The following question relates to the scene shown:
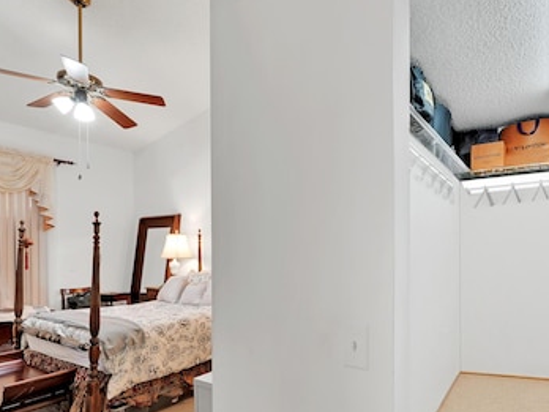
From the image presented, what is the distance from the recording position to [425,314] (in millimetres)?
2387

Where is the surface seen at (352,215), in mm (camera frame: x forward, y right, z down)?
(1028, 226, 29)

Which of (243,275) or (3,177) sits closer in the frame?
(243,275)

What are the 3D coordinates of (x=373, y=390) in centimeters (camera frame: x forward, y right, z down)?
(93, 27, 50)

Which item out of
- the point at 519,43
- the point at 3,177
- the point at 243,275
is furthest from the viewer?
the point at 3,177

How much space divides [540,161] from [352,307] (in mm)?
3171

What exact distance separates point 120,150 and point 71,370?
4.34 m

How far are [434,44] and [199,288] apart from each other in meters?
3.30

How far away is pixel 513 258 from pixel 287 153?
125 inches

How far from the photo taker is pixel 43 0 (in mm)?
3499

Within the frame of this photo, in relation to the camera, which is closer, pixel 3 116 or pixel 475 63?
pixel 475 63

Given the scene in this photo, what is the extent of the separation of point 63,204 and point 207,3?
12.8 feet

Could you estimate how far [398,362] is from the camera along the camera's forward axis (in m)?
0.91

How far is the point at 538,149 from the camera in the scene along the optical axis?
10.4 feet

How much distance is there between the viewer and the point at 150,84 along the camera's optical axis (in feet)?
15.5

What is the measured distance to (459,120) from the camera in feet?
11.5

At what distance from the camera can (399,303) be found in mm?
937

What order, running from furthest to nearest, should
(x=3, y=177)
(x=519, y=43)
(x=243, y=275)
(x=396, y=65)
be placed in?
(x=3, y=177) > (x=519, y=43) > (x=243, y=275) > (x=396, y=65)

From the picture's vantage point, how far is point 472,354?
3.37m

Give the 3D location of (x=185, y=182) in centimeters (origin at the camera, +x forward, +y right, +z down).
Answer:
(591, -118, -29)

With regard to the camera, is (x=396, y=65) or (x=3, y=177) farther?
(x=3, y=177)

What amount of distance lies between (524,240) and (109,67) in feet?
14.6

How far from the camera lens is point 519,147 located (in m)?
3.27
